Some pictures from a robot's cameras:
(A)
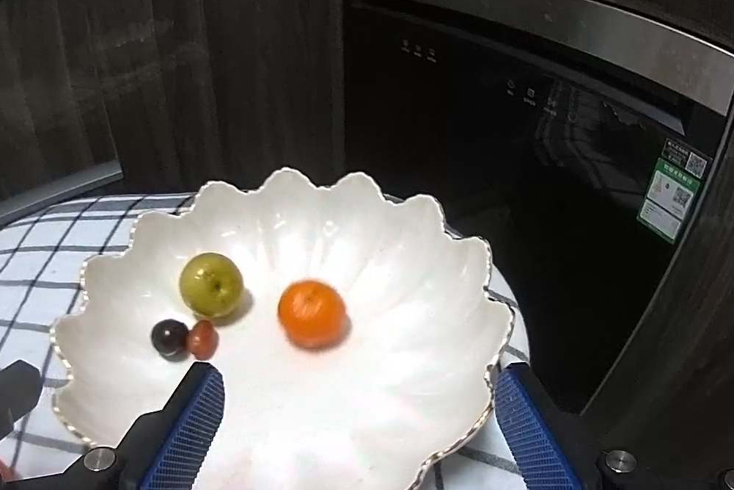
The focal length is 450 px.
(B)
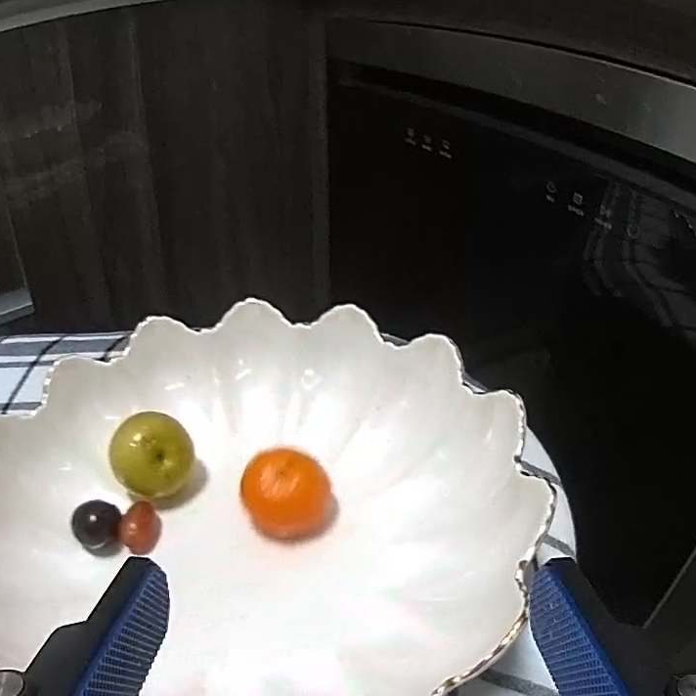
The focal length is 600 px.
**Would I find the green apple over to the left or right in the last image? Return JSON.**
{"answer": "left"}

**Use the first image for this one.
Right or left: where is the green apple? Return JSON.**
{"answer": "left"}

